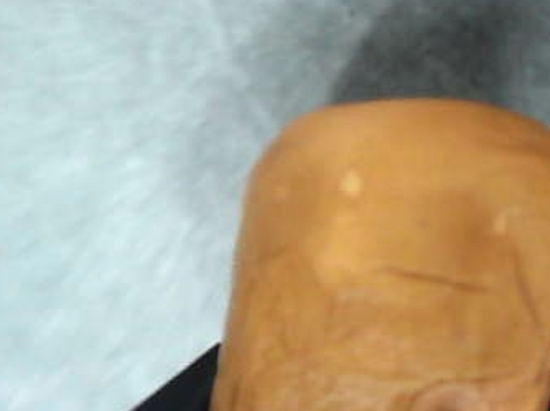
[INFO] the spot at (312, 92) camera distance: 13.0cm
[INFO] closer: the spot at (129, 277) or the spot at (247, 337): The spot at (247, 337)
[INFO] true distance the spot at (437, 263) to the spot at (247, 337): 2.6cm
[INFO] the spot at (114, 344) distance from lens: 16.5cm
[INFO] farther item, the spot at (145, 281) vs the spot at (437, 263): The spot at (145, 281)
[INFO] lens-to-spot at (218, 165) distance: 14.0cm
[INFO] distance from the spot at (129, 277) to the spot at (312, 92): 5.6cm
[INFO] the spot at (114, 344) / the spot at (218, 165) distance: 5.1cm
